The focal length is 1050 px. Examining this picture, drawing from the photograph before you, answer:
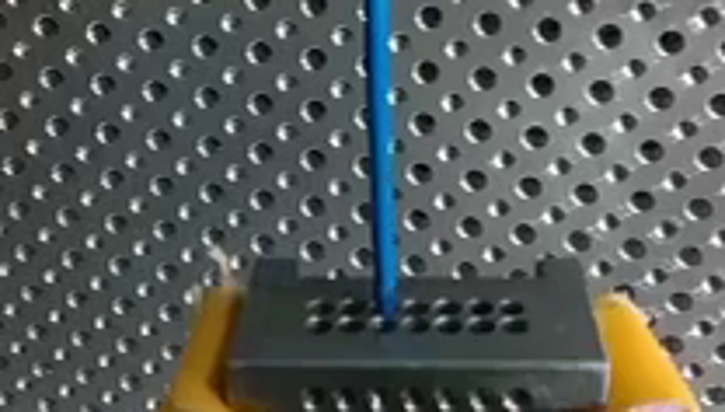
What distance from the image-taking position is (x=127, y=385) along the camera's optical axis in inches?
18.38

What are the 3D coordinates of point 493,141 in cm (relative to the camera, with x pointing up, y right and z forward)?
(2.3, 4.7, 37.1)

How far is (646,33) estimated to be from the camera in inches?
13.43

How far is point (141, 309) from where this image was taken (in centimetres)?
44.2

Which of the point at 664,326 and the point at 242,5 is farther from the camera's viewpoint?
the point at 664,326

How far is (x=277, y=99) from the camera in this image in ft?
1.248

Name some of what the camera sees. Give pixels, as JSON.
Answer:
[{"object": "dark connector", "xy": [420, 340]}]

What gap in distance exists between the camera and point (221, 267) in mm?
424

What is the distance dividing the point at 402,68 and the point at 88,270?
0.164 m

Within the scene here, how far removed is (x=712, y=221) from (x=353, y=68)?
13.9 cm

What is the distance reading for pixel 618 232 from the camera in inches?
14.93

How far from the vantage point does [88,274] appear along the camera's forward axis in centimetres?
43.8

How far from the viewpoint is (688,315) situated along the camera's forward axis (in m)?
0.390

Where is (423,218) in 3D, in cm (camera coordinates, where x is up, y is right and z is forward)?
(-0.5, 2.3, 40.0)

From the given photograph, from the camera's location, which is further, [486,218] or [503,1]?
[486,218]

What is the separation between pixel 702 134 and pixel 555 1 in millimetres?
69

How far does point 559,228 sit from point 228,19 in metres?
0.142

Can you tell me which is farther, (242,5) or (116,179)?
(116,179)
